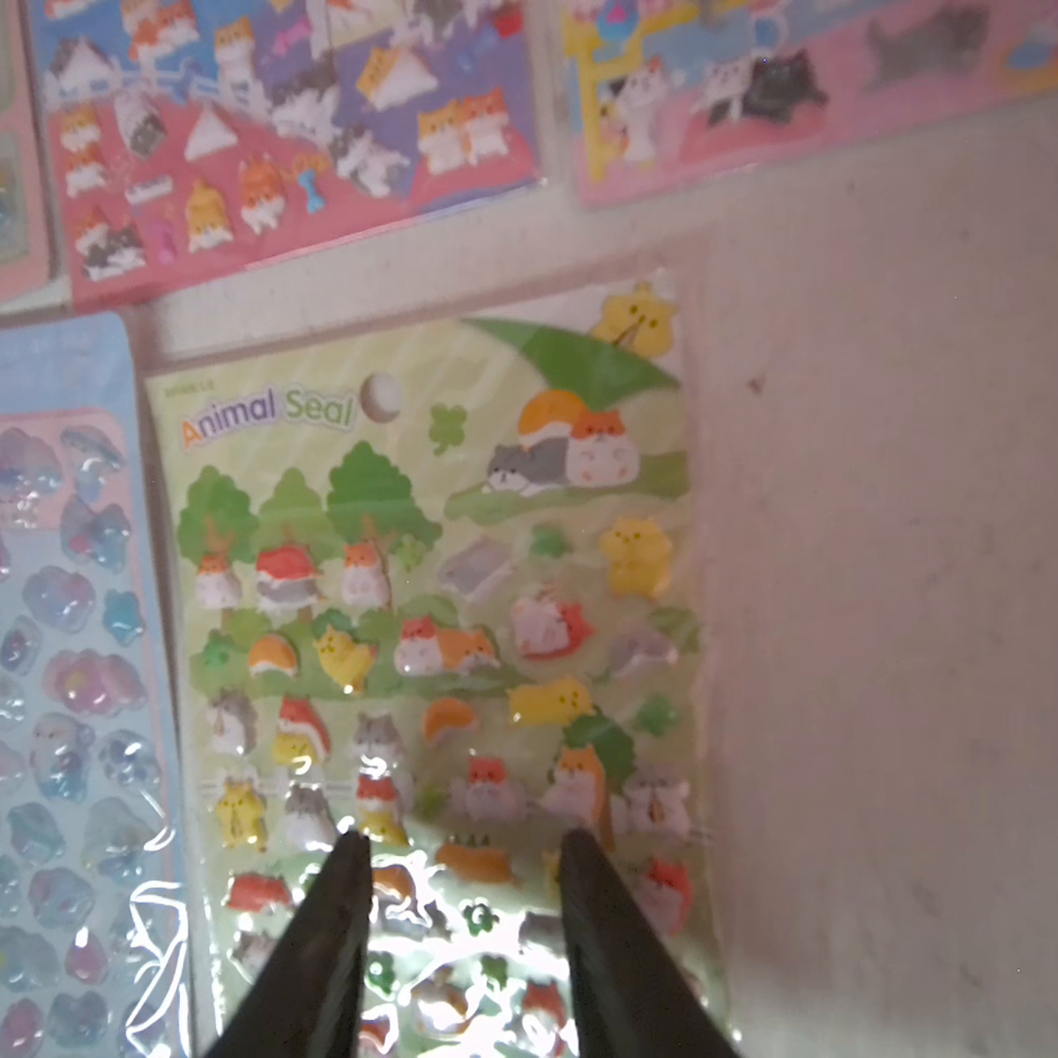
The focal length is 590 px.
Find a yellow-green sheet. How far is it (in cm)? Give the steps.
Location: (440, 596)
Opposite edges: (178, 705), (702, 655)
Size in pixels = sqrt((702 - 178)^2 + (705 - 655)^2) = 526 px
Actual size: about 10.0 cm
Distance from the camera = focal length * actual size / size in pixels = 590 * 10.0 / 526 = 11.2 cm
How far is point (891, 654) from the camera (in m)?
0.09
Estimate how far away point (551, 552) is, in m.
0.10
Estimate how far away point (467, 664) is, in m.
0.10
